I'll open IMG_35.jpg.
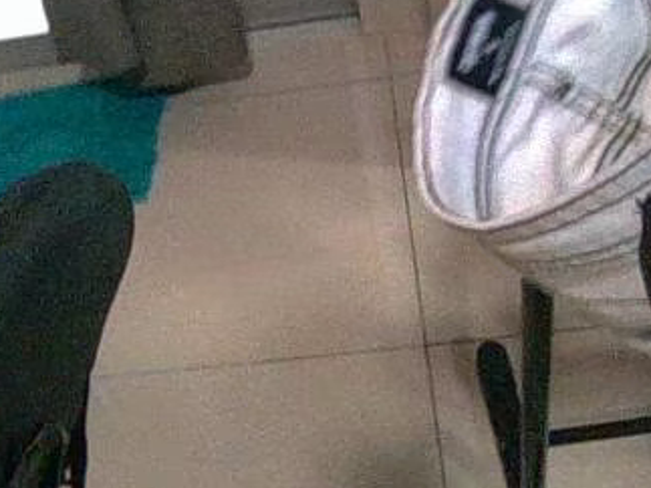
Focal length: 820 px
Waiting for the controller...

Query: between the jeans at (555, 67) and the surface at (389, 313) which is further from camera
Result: The surface at (389, 313)
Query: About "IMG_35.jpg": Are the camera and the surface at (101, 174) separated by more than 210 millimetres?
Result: No
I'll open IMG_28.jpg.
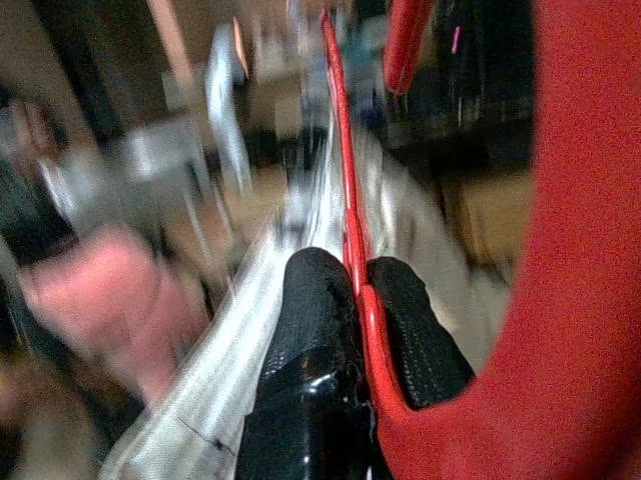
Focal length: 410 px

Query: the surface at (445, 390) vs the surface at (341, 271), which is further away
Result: The surface at (341, 271)
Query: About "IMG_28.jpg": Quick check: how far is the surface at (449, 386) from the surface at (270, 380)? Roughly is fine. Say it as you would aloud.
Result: Twenty-seven millimetres
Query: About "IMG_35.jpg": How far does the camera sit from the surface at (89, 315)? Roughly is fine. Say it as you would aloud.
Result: Eighty-six millimetres
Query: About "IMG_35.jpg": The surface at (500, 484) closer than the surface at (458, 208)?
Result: No
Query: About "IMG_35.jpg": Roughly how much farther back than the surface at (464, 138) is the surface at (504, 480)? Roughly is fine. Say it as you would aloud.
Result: Five hundred sixty-eight millimetres
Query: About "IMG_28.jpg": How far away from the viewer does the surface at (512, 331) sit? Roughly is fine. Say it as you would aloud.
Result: Fifty millimetres
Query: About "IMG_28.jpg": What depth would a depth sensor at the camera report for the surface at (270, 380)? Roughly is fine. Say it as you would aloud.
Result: Sixty-one millimetres
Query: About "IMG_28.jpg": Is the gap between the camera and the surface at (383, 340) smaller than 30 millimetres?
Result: No
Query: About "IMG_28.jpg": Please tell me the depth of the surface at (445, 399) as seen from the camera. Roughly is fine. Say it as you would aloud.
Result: Sixty-one millimetres
